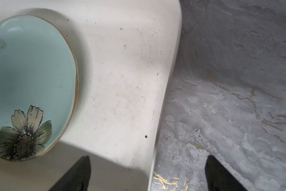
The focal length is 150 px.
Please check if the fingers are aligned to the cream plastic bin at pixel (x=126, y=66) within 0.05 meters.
yes
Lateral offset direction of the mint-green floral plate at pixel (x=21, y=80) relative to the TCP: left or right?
left
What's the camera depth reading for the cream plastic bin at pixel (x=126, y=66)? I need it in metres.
0.206
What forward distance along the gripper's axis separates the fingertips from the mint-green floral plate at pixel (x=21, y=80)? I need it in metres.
0.141
